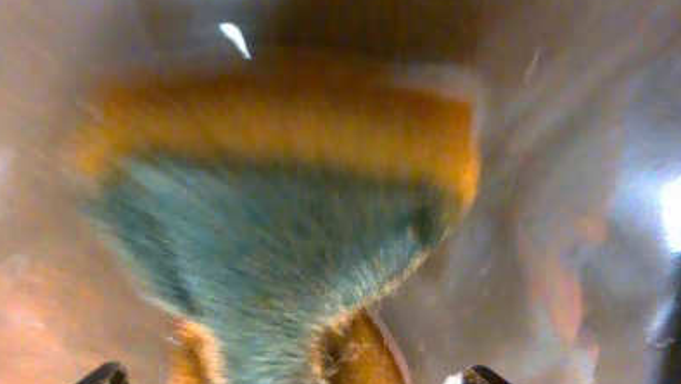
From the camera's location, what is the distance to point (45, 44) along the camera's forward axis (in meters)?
0.088

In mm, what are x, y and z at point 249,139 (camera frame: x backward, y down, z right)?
(-81, -8, -13)

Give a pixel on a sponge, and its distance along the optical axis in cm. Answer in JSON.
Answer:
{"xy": [282, 192], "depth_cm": 8.4}

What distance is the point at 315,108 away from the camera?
0.083 meters

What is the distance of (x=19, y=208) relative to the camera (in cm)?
10.4

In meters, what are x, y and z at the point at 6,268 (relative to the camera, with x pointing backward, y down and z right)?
(-0.112, 0.016, -0.071)

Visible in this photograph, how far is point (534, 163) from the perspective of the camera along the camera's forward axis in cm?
10.4

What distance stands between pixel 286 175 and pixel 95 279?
54 millimetres

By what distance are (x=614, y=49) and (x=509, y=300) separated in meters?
0.053

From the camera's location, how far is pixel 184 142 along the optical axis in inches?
3.18

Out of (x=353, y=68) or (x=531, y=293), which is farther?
(x=531, y=293)

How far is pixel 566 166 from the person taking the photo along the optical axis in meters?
0.105

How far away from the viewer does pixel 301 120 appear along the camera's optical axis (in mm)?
82

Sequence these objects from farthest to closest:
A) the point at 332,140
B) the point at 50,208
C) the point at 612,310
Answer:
the point at 612,310 > the point at 50,208 > the point at 332,140

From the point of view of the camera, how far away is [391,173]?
8.5 cm

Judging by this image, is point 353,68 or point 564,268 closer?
point 353,68

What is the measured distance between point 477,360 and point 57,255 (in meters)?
0.093
